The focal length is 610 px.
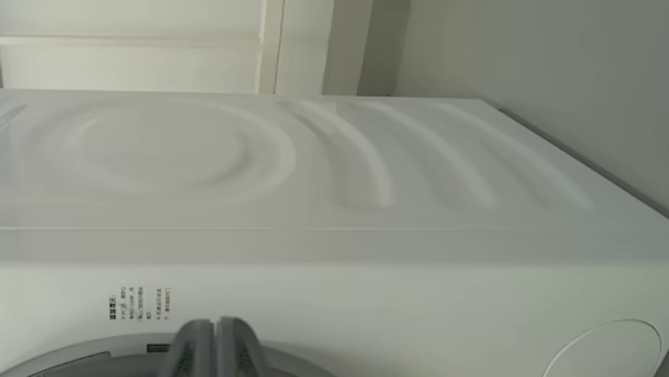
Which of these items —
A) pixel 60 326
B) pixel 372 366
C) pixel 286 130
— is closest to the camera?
pixel 60 326

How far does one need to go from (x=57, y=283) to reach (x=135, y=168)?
6.11 inches

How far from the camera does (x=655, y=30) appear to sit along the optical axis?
608mm

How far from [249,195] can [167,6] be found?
0.681 metres

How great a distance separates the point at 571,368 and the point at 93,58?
0.904 meters

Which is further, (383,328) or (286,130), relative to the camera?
(286,130)

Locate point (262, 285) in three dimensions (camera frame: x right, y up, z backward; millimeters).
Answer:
(-49, -69, -418)

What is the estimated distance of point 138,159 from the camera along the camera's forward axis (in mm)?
524

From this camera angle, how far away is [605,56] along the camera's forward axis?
671 mm

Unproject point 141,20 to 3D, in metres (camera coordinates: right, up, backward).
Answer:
(-0.336, 0.300, -1.046)

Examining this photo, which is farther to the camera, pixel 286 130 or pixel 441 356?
pixel 286 130

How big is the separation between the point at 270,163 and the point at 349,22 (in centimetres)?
60.7

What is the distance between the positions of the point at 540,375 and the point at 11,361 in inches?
16.41

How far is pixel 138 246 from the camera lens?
0.407 meters

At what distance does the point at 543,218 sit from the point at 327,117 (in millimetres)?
251

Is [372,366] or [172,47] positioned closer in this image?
[372,366]

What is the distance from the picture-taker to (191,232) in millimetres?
434

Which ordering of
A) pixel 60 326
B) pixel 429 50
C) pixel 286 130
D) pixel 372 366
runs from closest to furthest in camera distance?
pixel 60 326 < pixel 372 366 < pixel 286 130 < pixel 429 50

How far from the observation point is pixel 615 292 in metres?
0.493

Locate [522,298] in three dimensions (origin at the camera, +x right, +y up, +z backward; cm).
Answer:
(13.6, -8.2, -47.4)

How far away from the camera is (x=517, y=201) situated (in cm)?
54.9

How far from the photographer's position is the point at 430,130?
0.679 metres

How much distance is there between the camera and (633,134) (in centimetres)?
62.8
